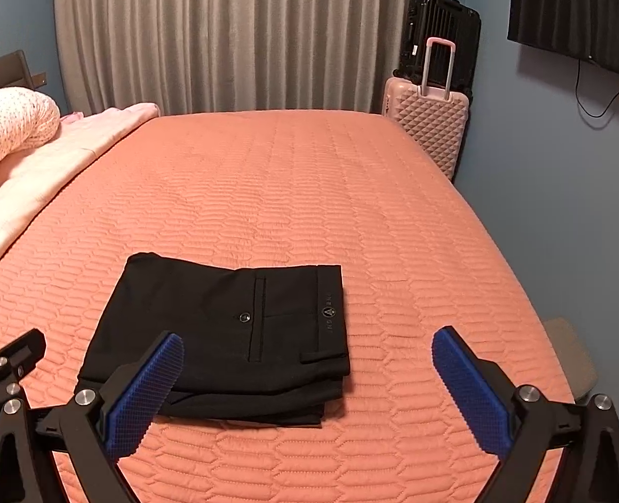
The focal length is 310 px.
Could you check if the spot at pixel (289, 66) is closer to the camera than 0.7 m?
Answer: no
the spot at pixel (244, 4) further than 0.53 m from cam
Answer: yes
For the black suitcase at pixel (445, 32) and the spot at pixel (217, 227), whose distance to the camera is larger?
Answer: black suitcase at pixel (445, 32)
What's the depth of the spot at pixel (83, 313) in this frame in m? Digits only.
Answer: 0.386
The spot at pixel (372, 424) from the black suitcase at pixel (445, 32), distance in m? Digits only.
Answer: 1.586
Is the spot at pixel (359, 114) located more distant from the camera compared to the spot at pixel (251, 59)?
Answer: no
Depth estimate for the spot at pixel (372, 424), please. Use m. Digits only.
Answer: 0.301
